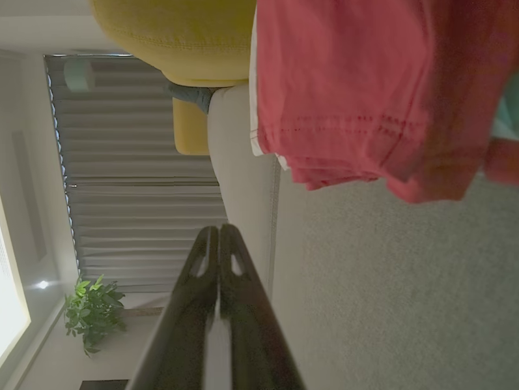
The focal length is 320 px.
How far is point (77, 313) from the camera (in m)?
3.437
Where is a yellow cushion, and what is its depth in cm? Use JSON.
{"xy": [187, 116], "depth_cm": 280.1}
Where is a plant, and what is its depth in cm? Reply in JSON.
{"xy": [92, 305], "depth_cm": 344.8}
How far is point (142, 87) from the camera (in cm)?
358.3
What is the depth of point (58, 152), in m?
3.750
